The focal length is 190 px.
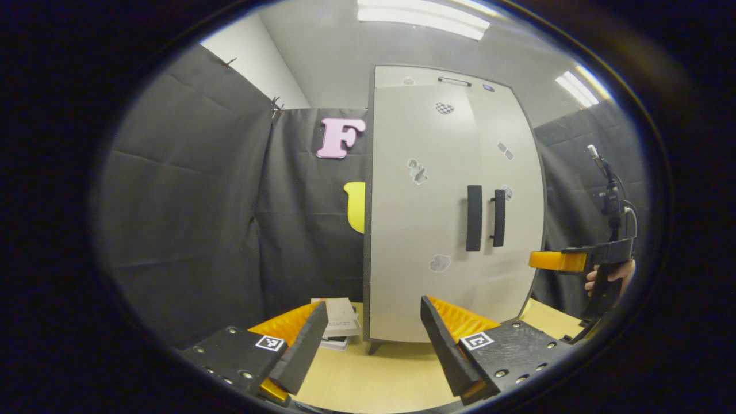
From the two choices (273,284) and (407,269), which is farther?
(273,284)

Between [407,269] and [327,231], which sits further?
[327,231]

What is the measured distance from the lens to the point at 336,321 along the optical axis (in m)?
0.603

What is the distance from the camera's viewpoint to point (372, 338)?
426mm

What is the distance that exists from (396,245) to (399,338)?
33.6cm

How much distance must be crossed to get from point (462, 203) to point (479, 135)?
20.5 centimetres

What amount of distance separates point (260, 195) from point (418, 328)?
1042 mm

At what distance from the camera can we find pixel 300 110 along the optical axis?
1037 millimetres

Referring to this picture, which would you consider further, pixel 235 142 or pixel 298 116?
pixel 298 116

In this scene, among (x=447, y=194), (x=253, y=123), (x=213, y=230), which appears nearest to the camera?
(x=447, y=194)

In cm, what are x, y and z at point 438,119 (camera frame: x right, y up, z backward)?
(17.4, 25.1, -38.4)

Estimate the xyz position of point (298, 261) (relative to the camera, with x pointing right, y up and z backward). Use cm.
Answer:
(-39.4, -34.1, -94.5)

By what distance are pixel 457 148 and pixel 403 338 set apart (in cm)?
60.2

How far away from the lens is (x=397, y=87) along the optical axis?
408mm

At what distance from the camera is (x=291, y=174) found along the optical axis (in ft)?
3.266

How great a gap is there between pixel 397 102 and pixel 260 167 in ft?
2.886

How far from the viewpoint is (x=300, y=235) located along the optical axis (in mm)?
962

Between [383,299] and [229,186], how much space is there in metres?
0.874

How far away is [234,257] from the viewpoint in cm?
71.7

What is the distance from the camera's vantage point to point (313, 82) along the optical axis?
1.893 metres

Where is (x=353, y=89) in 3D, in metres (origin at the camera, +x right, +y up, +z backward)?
(-0.214, 1.907, -2.082)

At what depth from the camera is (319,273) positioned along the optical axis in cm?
96.6

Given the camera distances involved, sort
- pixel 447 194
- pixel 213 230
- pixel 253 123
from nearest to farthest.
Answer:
1. pixel 447 194
2. pixel 213 230
3. pixel 253 123
